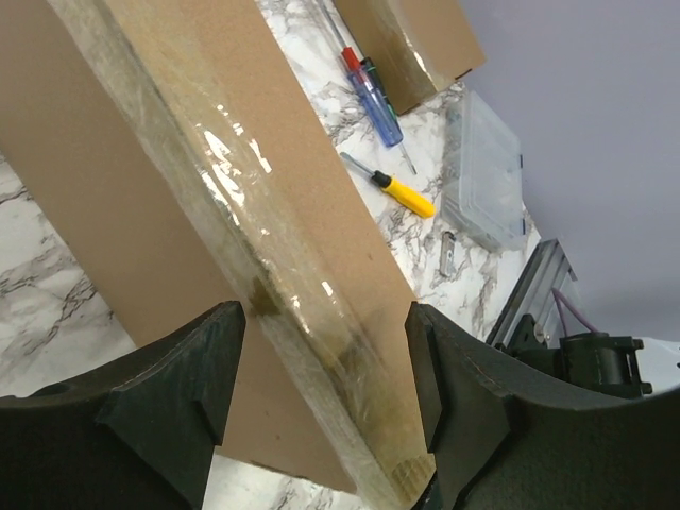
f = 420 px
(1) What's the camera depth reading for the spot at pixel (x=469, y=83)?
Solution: 69.7 cm.
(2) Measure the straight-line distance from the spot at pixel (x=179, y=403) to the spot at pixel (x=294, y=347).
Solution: 5.9 cm.
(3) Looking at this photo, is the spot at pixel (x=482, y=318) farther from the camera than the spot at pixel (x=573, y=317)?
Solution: No.
